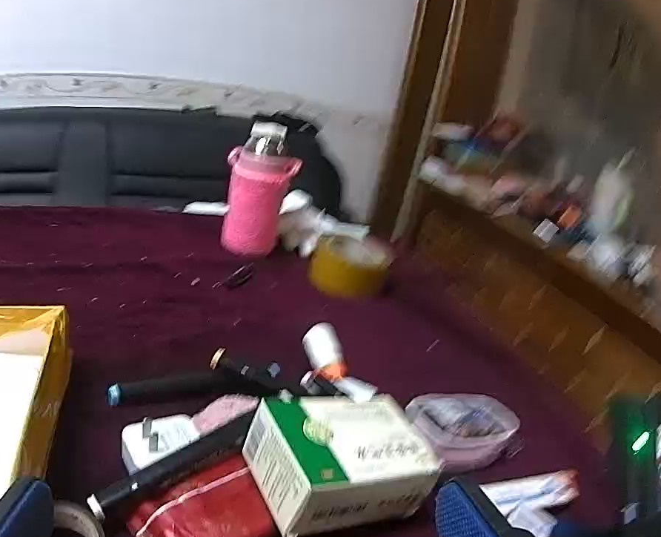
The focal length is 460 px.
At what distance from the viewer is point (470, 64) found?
1529mm

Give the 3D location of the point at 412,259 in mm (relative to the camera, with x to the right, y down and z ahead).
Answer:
(147, -18, 812)

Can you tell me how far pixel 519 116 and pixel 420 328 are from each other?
1267 millimetres

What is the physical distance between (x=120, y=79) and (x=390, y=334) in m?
1.521

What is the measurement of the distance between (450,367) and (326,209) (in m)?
1.311

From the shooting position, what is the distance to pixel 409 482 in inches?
10.00

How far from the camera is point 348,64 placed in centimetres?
188.4

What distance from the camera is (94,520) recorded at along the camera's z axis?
0.633 ft

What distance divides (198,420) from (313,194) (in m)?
1.489

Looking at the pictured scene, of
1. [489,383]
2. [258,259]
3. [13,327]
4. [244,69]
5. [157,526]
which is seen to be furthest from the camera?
[244,69]

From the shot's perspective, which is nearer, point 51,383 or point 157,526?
point 157,526

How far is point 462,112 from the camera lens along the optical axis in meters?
1.586

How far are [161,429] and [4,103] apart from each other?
1699mm

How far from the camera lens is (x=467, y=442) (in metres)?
0.338

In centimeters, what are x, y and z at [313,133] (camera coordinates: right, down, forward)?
(-5.2, -54.8, 179.3)

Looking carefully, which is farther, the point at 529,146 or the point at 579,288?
the point at 529,146

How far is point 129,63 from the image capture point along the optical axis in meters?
1.501

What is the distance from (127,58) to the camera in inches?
58.70

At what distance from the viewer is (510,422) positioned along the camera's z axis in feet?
1.242

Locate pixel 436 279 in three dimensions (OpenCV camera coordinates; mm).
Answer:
(179, 15, 752)

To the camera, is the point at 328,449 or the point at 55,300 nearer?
the point at 328,449

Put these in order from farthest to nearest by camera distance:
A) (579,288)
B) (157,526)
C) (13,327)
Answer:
(579,288)
(13,327)
(157,526)

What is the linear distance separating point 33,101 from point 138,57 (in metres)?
0.434
